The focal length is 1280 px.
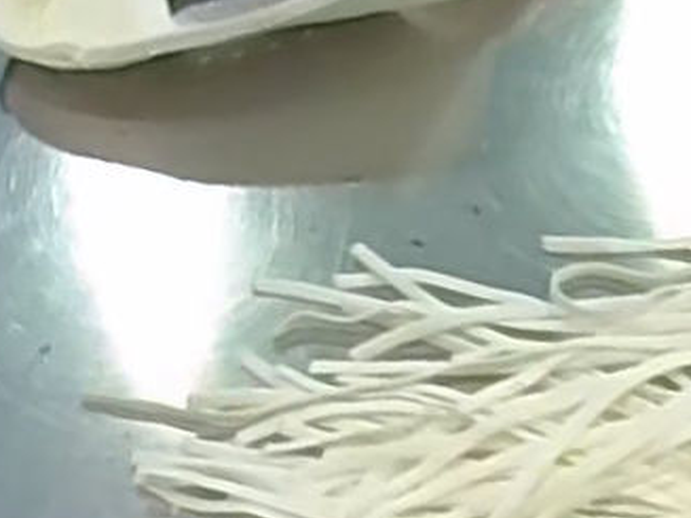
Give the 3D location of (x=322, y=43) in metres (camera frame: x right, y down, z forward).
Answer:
(-0.011, -0.100, 0.594)

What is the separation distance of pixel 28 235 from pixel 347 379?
151mm

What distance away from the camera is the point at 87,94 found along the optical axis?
0.572 metres

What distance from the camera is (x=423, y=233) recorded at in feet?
1.683

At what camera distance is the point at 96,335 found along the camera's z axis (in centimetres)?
49.4

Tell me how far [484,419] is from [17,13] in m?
0.290

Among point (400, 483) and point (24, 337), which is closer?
point (400, 483)

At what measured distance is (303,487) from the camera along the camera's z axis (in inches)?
17.45

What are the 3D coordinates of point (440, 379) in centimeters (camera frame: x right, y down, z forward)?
(3.4, 4.3, 46.5)

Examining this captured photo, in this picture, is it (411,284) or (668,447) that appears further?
(411,284)

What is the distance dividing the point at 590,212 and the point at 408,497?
155 mm

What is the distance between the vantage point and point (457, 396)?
0.458 meters

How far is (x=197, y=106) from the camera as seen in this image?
58.9cm

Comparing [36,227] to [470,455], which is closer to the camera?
[470,455]

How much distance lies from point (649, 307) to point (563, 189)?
0.239 feet

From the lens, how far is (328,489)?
0.442 meters

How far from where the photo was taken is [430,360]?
474 mm

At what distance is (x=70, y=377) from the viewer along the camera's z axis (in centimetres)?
48.5

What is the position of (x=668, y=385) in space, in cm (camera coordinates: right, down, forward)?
(11.4, 4.5, 45.9)

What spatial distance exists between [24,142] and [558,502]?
0.275 metres

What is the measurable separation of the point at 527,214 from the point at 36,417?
20.6 centimetres
